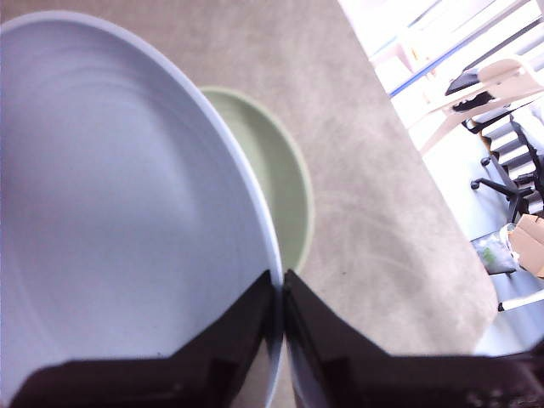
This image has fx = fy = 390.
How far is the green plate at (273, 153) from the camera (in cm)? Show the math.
Actual size ~ 13.1 cm
Edge pixels: (237, 92), (309, 247)
Size in pixels = sqrt((309 - 237)**2 + (247 - 92)**2) = 171 px
Depth = focal length * actual size / size in pixels = 390 * 13.1 / 171 = 29.9 cm
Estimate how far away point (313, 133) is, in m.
0.62
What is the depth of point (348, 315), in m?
0.53
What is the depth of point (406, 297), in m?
0.62
